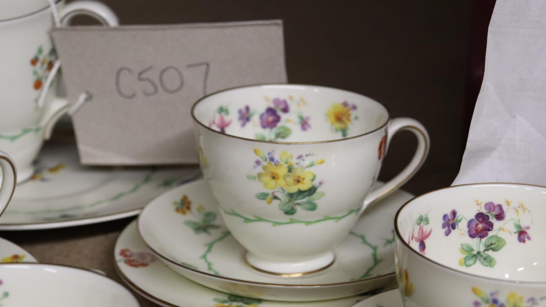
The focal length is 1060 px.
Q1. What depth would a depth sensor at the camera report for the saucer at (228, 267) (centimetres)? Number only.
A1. 51.1

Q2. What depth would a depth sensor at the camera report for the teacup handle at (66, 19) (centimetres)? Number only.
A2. 57.6

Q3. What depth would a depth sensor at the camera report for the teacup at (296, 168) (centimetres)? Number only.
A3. 46.6

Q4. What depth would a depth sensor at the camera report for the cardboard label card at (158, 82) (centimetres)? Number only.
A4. 56.8

